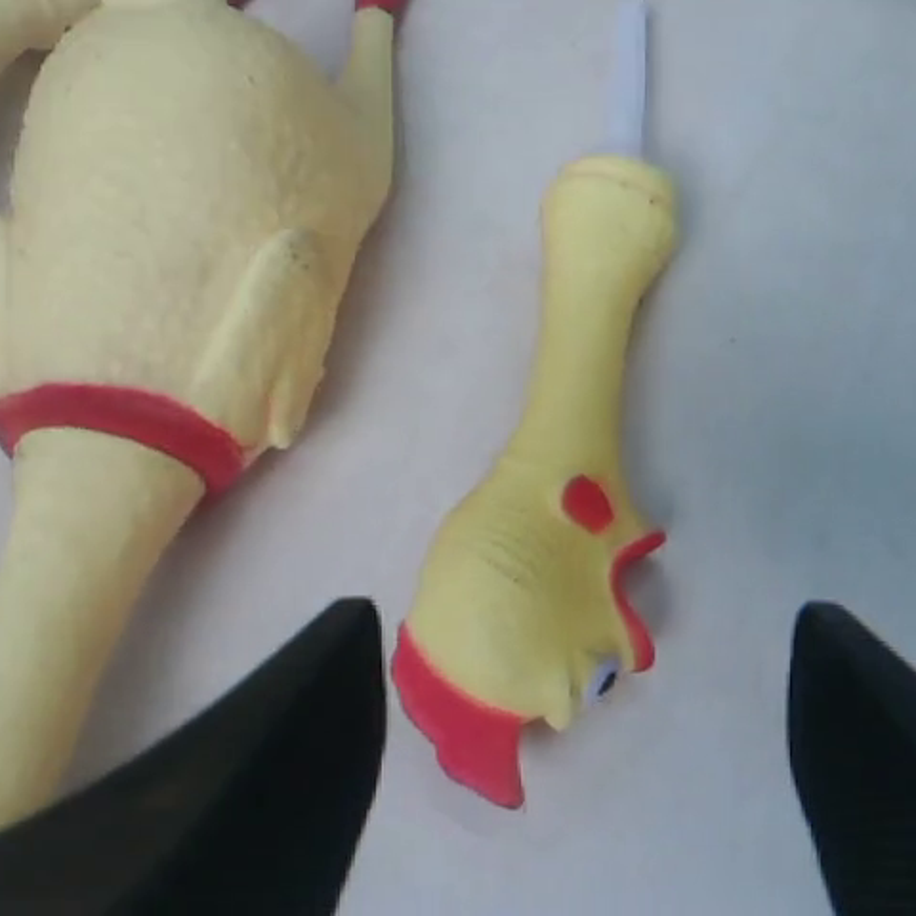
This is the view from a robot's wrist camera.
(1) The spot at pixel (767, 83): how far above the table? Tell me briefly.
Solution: It's 0 millimeters up.
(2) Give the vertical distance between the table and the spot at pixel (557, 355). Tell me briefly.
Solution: Its height is 25 millimeters.
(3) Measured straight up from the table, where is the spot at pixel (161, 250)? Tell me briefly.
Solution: It's 62 millimeters up.
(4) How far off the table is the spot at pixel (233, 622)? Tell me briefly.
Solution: It's 0 millimeters up.
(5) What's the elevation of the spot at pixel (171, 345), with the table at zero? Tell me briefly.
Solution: It's 54 millimeters up.
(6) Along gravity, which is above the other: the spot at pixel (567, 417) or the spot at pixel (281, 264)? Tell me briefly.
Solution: It's the spot at pixel (281, 264).
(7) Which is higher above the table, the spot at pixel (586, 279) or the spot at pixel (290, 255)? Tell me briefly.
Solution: The spot at pixel (290, 255) is higher.
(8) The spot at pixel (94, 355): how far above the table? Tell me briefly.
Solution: Its height is 57 millimeters.
